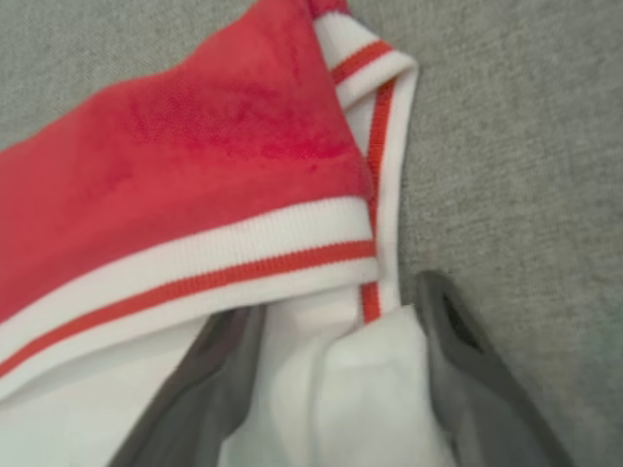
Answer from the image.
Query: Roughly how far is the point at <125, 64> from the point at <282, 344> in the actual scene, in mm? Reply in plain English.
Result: 86mm or so.
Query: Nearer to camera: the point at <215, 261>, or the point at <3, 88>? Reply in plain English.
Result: Going with the point at <215, 261>.
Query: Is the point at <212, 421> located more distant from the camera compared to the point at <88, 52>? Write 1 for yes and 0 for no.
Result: 0
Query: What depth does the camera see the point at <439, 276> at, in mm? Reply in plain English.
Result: About 87mm.
